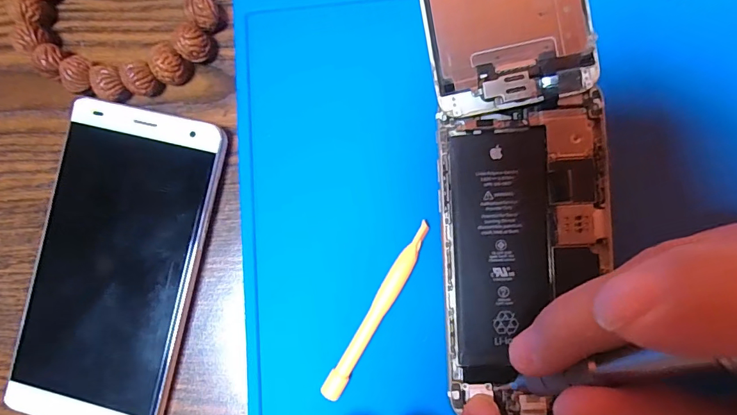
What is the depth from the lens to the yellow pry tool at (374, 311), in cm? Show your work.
Edges: (427, 224), (326, 399)
True size across the line of sight ≈ 8.5 cm
Size in the image = sqrt((427 - 326)^2 + (399 - 224)^2) = 202 px
Focal length ≈ 420 px
Depth = focal length * true size / size in the image = 420 * 8.5 / 202 = 17.7 cm
